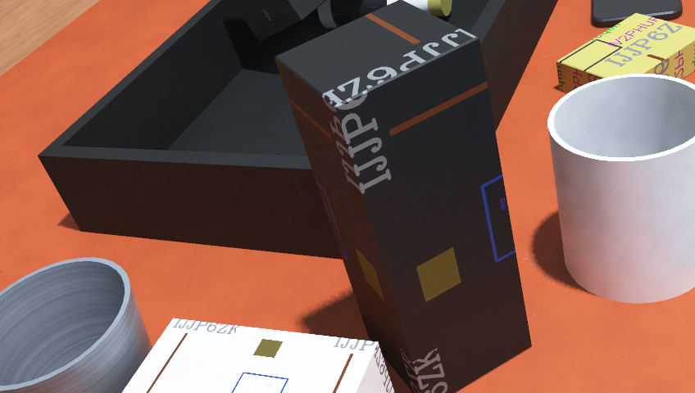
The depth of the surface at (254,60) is 81.8 cm.
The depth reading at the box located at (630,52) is 60.4 cm.
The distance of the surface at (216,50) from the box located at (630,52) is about 37.6 cm.
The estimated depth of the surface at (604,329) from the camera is 43.7 cm.
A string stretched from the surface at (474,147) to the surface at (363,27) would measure 7.4 cm.
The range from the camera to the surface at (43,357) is 45.1 cm.
